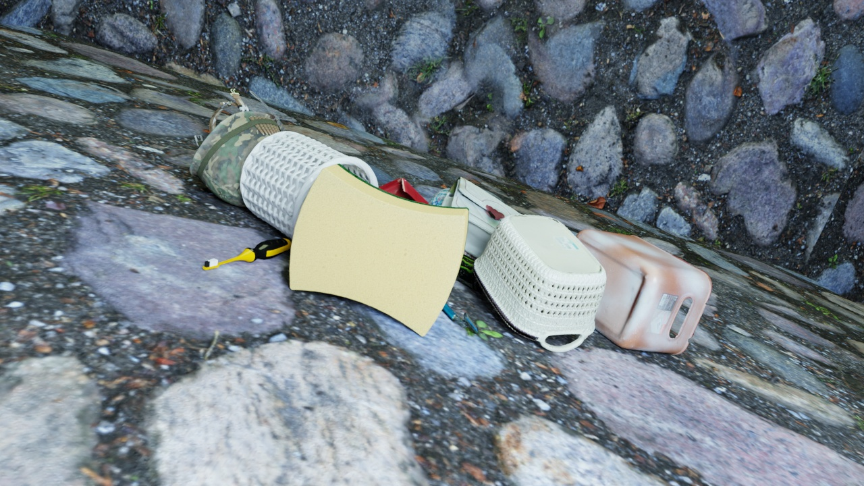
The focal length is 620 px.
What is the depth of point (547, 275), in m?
1.032
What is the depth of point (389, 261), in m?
0.906
